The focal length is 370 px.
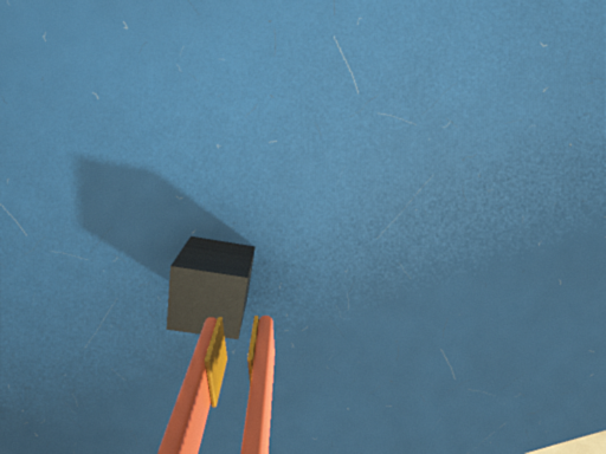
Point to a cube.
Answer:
(210, 285)

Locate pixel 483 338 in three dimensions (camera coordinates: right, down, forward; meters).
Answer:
(0.129, 0.080, 0.268)

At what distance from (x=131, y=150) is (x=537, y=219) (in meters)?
0.250

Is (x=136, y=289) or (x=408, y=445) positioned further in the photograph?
(x=408, y=445)

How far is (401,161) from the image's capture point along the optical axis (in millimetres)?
220

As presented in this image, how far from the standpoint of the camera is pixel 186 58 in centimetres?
19.8

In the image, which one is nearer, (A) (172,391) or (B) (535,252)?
(B) (535,252)

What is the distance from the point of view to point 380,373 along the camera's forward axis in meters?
0.278

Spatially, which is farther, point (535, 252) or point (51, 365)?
point (51, 365)

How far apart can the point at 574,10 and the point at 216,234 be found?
0.231 meters

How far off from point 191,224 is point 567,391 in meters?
0.307

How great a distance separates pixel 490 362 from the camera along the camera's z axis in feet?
0.906

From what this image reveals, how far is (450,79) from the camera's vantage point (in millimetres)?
204

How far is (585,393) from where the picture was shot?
28.9 cm

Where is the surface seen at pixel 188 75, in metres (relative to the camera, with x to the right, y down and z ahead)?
(-0.061, -0.082, 0.201)

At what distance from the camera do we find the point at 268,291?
0.251m

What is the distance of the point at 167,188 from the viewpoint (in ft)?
0.734

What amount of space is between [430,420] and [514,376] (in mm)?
73
